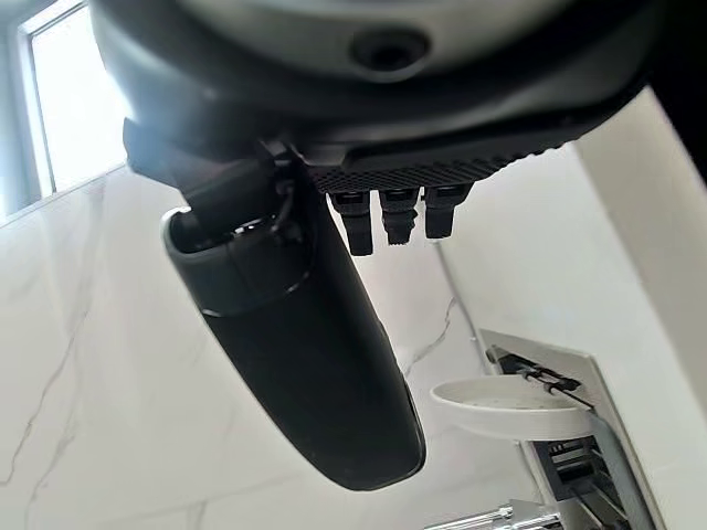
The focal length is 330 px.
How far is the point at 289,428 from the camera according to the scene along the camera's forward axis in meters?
0.083

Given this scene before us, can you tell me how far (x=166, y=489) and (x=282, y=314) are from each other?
37.66 inches

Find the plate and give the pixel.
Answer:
(503, 406)

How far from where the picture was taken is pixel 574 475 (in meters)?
0.479

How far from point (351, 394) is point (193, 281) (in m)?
0.043

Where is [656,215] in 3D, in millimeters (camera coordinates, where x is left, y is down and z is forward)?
(-144, -29, 156)

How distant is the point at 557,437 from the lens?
12.01 inches

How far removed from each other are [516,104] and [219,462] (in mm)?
898

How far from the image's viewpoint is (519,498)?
64.5cm

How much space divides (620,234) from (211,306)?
18.9 centimetres

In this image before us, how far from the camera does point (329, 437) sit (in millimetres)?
83

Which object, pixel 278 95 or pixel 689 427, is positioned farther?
pixel 689 427

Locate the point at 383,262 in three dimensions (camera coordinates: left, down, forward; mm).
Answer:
(-72, -32, 750)

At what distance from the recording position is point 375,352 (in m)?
0.080

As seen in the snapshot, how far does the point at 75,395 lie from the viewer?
2.787ft

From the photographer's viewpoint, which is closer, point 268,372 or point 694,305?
point 268,372

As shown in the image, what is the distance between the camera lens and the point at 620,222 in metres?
0.165

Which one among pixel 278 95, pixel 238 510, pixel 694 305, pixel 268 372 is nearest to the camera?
pixel 278 95
